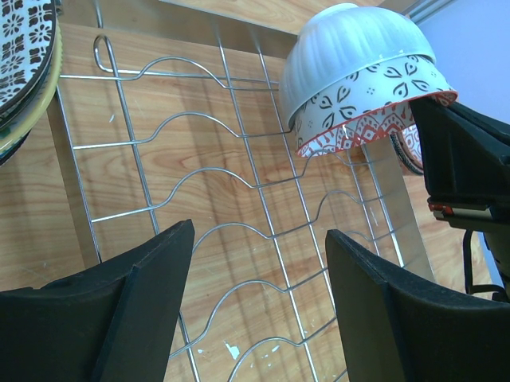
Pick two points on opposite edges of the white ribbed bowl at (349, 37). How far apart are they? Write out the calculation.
Physical span: about 9.6 cm
Opposite edges: (280, 81), (411, 21)
Span in pixels = sqrt((411 - 280)^2 + (81 - 21)^2) = 144 px
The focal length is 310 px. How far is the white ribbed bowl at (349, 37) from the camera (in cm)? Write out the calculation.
Depth = focal length * physical span / span in pixels = 310 * 9.6 / 144 = 20.7 cm
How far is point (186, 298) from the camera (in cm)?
22.0
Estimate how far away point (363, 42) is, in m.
0.194
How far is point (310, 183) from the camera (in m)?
0.336
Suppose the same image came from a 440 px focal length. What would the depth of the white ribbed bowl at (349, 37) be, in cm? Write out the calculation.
Depth = focal length * physical span / span in pixels = 440 * 9.6 / 144 = 29.3 cm
